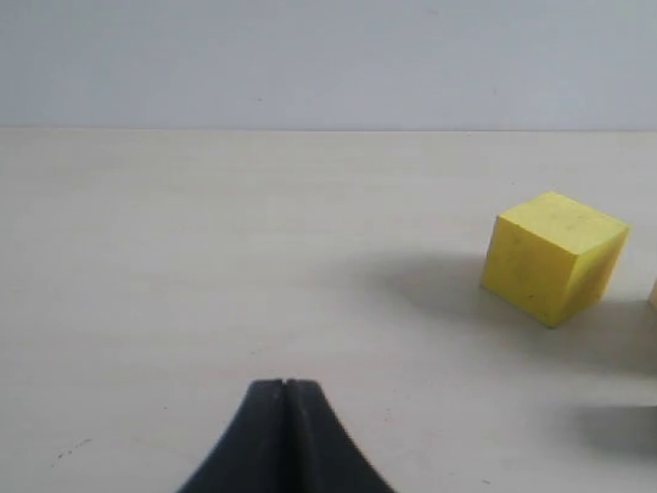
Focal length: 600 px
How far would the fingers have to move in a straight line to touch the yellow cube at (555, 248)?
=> 307 millimeters
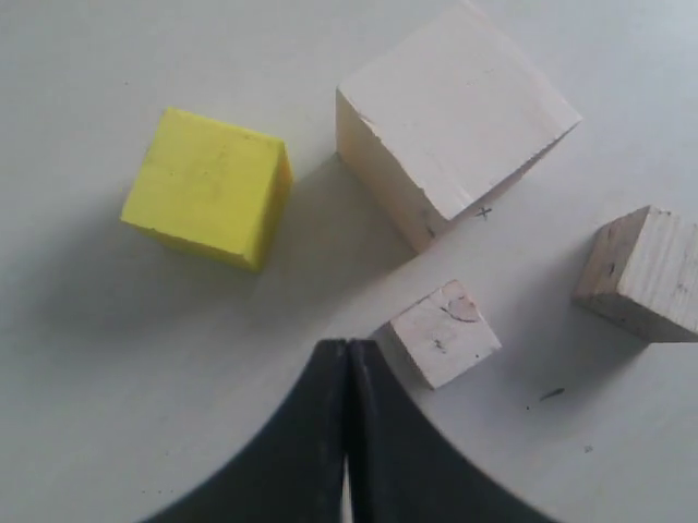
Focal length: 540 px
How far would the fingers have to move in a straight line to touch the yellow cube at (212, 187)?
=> 153 millimeters
